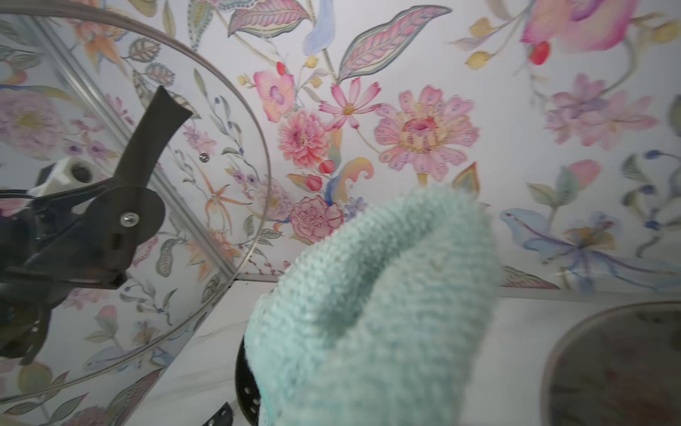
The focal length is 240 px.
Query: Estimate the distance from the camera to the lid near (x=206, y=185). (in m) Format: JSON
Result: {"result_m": 0.639}
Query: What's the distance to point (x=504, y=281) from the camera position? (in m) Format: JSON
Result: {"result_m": 0.448}
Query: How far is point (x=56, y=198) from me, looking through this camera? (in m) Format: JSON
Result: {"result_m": 0.208}
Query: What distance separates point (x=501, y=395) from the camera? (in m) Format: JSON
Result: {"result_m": 0.317}
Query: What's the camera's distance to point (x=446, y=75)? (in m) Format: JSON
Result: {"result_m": 0.319}
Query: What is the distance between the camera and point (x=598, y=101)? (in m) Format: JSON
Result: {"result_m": 0.277}
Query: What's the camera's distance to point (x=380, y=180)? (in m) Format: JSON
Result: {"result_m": 0.446}
